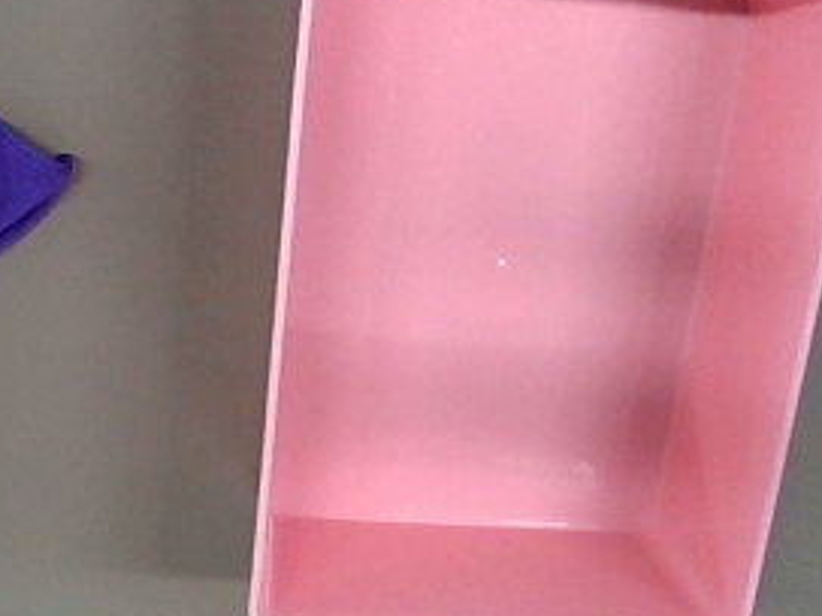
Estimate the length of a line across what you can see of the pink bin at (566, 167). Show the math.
True size ≈ 24.9 cm
Edges: (280, 282), (810, 329)
Size in pixels = √((810 − 280)² + (329 − 282)²) = 532 px
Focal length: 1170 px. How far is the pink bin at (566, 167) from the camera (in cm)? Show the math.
Distance = focal length × true size ÷ size in pixels = 1170 × 24.9 ÷ 532 = 54.8 cm
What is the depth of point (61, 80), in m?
0.568
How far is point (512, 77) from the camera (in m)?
0.575
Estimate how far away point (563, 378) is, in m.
0.621
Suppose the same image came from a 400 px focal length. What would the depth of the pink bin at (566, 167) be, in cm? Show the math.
Distance = focal length × true size ÷ size in pixels = 400 × 24.9 ÷ 532 = 18.7 cm
